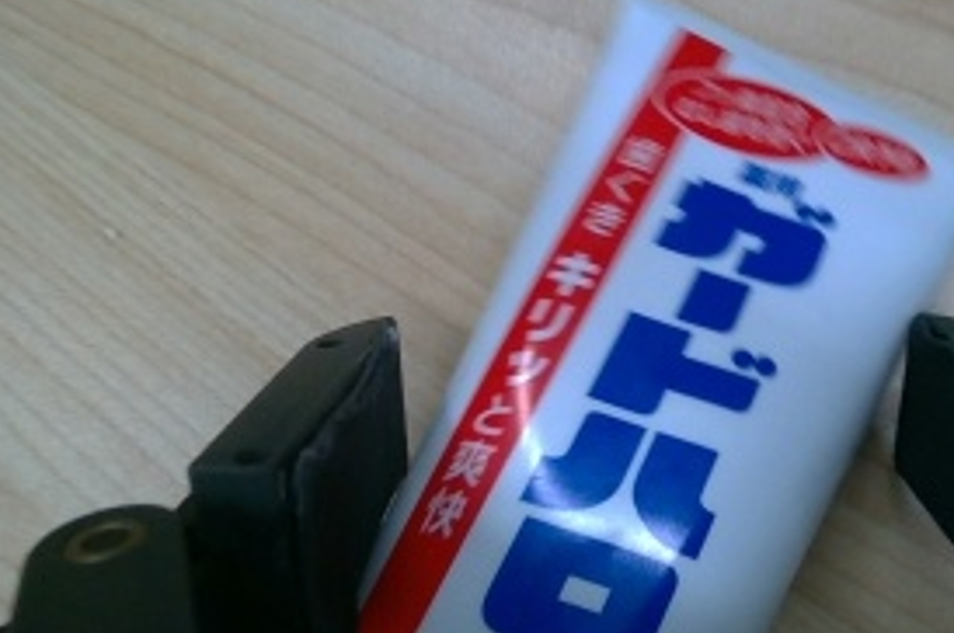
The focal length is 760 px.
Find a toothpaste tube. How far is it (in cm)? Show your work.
Position in the image: (753, 217)
Endpoints: (468, 352), (818, 515)
Size in pixels = √((818 − 468)² + (515 − 352)²) = 386 px
Actual size ≈ 4.8 cm
Distance = focal length × actual size ÷ size in pixels = 760 × 4.8 ÷ 386 = 9.5 cm
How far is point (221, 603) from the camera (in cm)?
6.3
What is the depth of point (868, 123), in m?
0.109
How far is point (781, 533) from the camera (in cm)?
9.0
